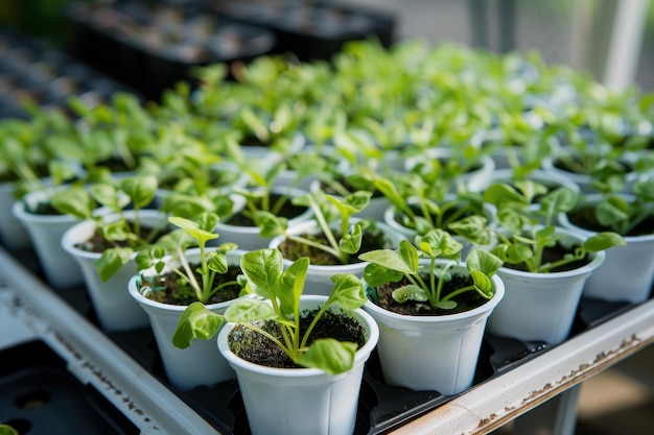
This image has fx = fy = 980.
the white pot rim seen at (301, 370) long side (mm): 77
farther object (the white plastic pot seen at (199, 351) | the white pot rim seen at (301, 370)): white plastic pot
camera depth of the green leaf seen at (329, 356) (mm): 472
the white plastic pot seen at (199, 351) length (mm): 79
